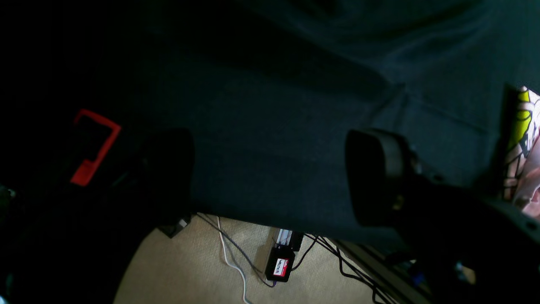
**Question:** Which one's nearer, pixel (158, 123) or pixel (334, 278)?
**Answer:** pixel (158, 123)

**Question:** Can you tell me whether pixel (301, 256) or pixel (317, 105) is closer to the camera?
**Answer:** pixel (317, 105)

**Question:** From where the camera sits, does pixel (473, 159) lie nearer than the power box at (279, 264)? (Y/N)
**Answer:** Y

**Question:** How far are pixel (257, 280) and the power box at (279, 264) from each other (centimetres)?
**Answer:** 12.8

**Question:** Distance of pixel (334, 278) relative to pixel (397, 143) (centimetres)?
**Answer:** 116.5

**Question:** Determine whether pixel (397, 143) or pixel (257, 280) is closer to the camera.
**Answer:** pixel (397, 143)

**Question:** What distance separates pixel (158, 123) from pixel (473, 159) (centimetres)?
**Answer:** 37.1

